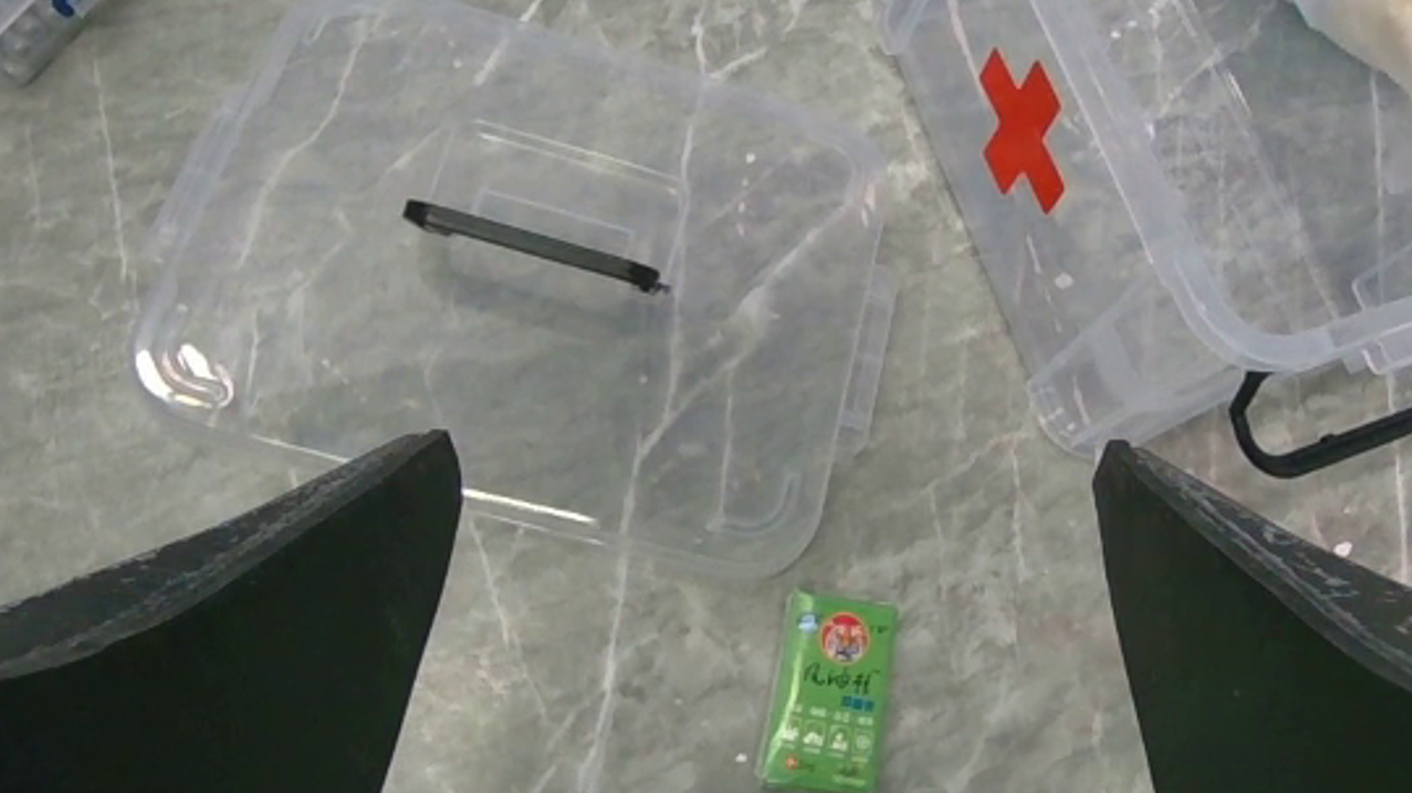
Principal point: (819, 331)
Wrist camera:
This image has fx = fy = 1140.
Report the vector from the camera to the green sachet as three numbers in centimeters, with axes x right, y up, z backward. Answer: 0.5, -10.2, -34.6
